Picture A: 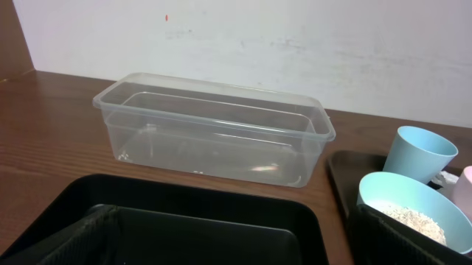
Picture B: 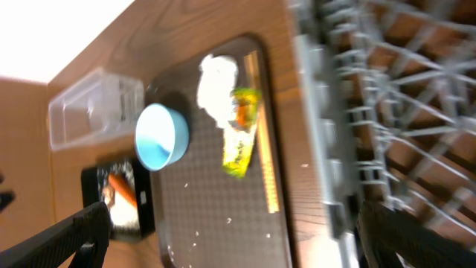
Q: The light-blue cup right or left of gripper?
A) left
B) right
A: A
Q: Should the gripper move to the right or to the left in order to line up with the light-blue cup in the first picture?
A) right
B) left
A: A
